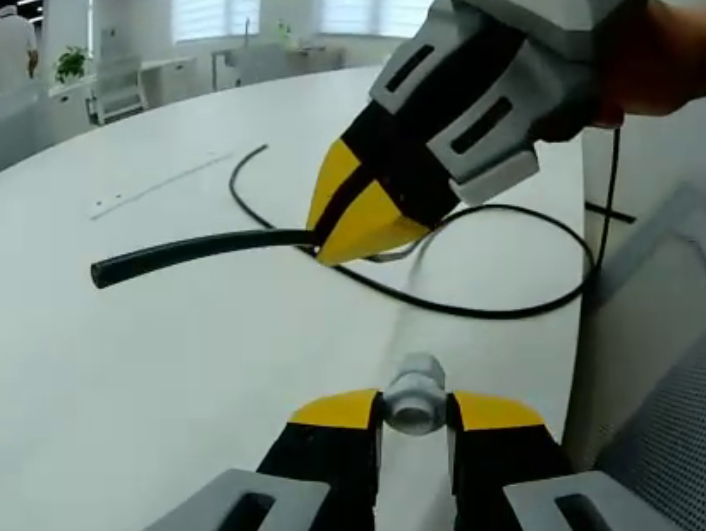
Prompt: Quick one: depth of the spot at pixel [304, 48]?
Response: 259.7 centimeters

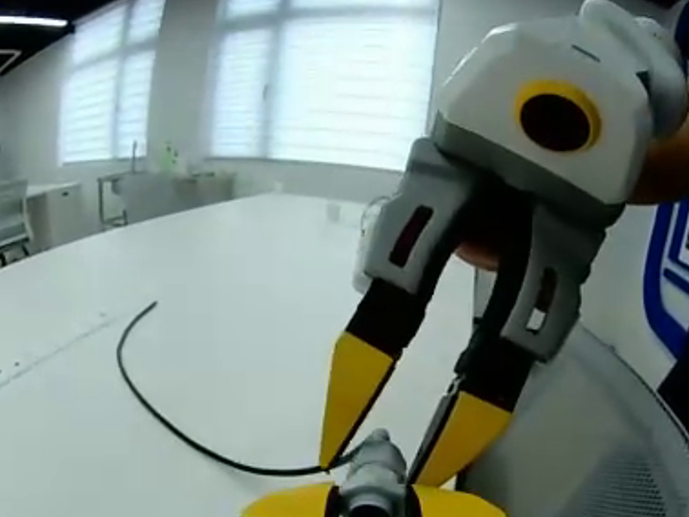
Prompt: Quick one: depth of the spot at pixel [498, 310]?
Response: 13.8 centimeters

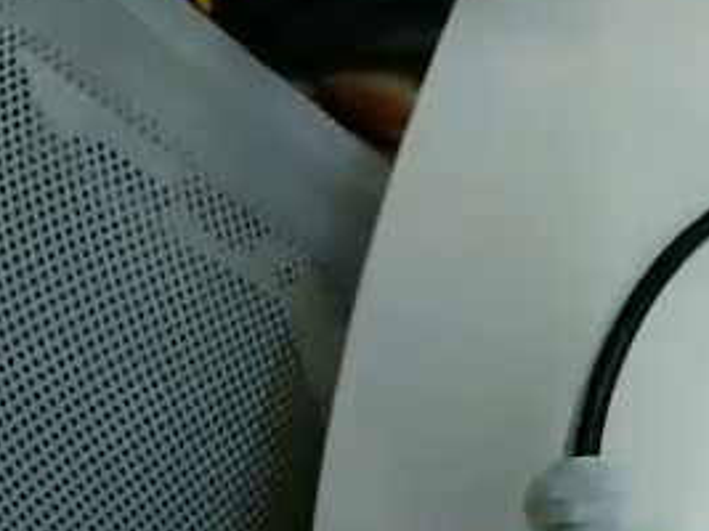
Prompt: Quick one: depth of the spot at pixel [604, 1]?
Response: 20.4 centimeters

